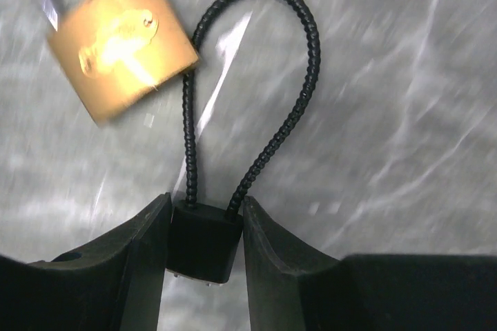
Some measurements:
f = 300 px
With a tolerance of 0.032 m, is the gripper pointed at the small brass padlock?
no
